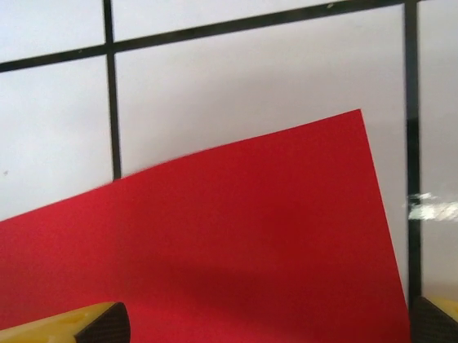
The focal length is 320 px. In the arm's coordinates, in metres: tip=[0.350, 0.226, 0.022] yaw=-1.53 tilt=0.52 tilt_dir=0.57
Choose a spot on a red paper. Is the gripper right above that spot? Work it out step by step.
Red paper: pixel (246, 252)
Where the gripper would land: (277, 304)
Gap right in the image ~ -0.010 m
Gap up in the image ~ 0.016 m
Image right, in the arm's axes = (cos(yaw), sin(yaw)) = (cos(-1.53), sin(-1.53)) = (0.041, -0.999)
Image up, in the arm's axes = (-sin(yaw), cos(yaw)) = (0.999, 0.041)
Move = gap right * image right + gap up * image up = -0.010 * (0.041, -0.999) + 0.016 * (0.999, 0.041) = (0.016, 0.011) m
Target = tip + move = (0.350, 0.226) + (0.016, 0.011) = (0.366, 0.237) m
Length of the move = sqrt(0.016**2 + 0.011**2) = 0.019 m
Lined up (within 0.02 m)? 0.019 < 0.02, so yes
